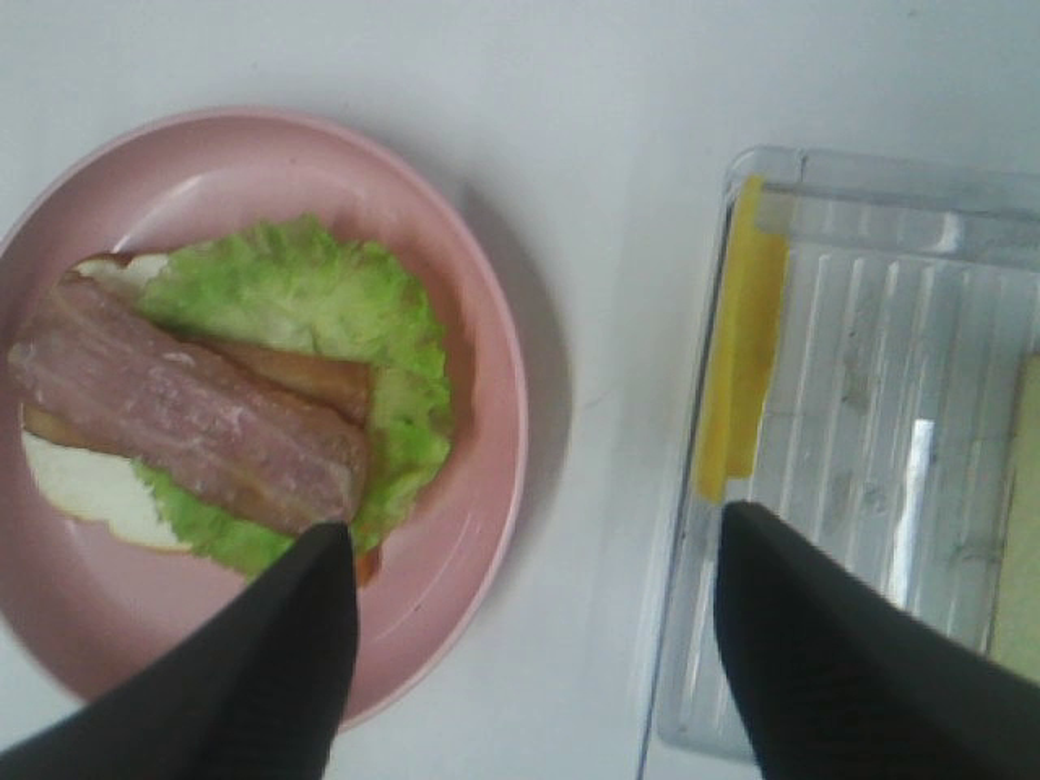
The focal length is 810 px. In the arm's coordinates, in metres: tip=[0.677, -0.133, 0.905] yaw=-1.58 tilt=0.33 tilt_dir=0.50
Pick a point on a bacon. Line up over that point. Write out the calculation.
Bacon: pixel (265, 454)
Spot straight below the gripper: (586, 414)
Gap right in the picture ≈ -0.102 m
Gap up in the picture ≈ -0.011 m
Picture right, in the arm's axes = (cos(yaw), sin(yaw)) = (cos(-1.58), sin(-1.58)) = (-0.009, -1.000)
Picture up, in the arm's axes = (-sin(yaw), cos(yaw)) = (1.000, -0.009)
Move = gap right × picture right + gap up × picture up = -0.102 × (-0.009, -1.000) + (-0.011) × (1.000, -0.009) = (-0.010, 0.102) m
Goal = tip + move = (0.677, -0.133) + (-0.010, 0.102) = (0.667, -0.031) m
Length of the move = √((-0.010)² + 0.102²) = 0.102 m
Already lined up (within 0.02 m)? 0.102 ≥ 0.02, so no
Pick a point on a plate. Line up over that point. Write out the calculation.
Plate: pixel (95, 605)
Spot straight below the gripper: (586, 414)
Gap right in the picture ≈ -0.174 m
Gap up in the picture ≈ -0.071 m
Picture right, in the arm's axes = (cos(yaw), sin(yaw)) = (cos(-1.58), sin(-1.58)) = (-0.009, -1.000)
Picture up, in the arm's axes = (-sin(yaw), cos(yaw)) = (1.000, -0.009)
Move = gap right × picture right + gap up × picture up = -0.174 × (-0.009, -1.000) + (-0.071) × (1.000, -0.009) = (-0.069, 0.175) m
Goal = tip + move = (0.677, -0.133) + (-0.069, 0.175) = (0.608, 0.042) m
Length of the move = √((-0.069)² + 0.175²) = 0.188 m
Already lined up (within 0.02 m)? 0.188 ≥ 0.02, so no
